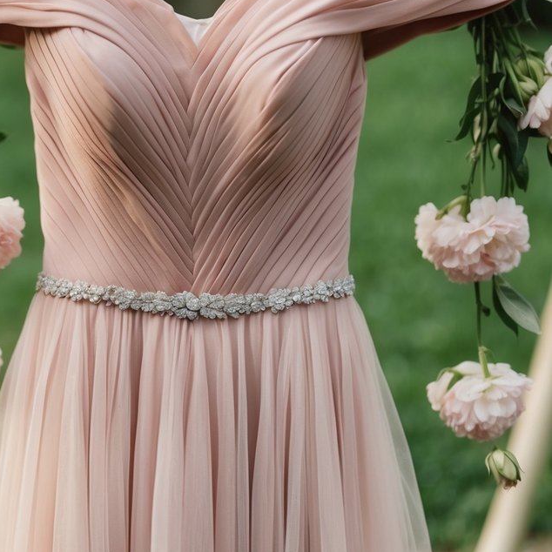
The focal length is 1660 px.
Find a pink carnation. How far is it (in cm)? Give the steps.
Position in the image: (474, 238)
Endpoints: (417, 243), (528, 233)
Span in the image = √((528 - 417)² + (243 - 233)²) = 111 px
Physical span ≈ 9.2 cm
Depth = focal length · physical span / span in the image = 1660 · 9.2 / 111 = 137.6 cm
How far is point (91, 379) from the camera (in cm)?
132.6
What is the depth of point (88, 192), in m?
1.327
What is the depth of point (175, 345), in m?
1.309
